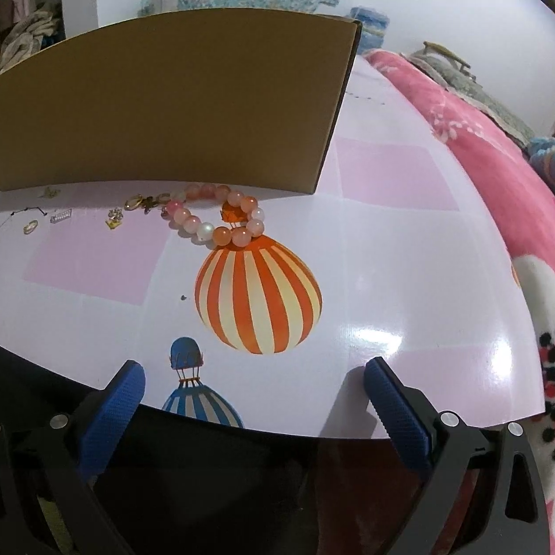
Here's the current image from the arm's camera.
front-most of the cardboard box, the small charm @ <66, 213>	The cardboard box.
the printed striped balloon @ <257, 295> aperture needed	6.2 cm.
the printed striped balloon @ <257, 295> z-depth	12.6 cm.
